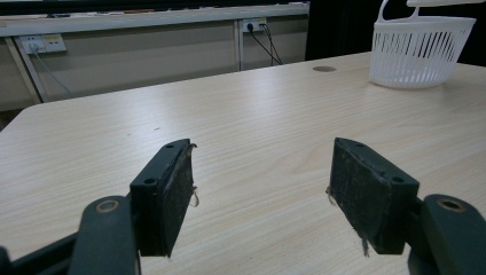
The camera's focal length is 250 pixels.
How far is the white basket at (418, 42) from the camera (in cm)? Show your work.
Real size: about 12.5 cm
Edges: (372, 40), (457, 58)
Apparent size = sqrt((457 - 372)^2 + (58 - 40)^2) = 87 px
Distance from the camera = focal length * real size / apparent size = 250 * 12.5 / 87 = 35.9 cm
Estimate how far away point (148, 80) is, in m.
1.516
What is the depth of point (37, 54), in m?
1.221
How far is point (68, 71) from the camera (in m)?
1.315
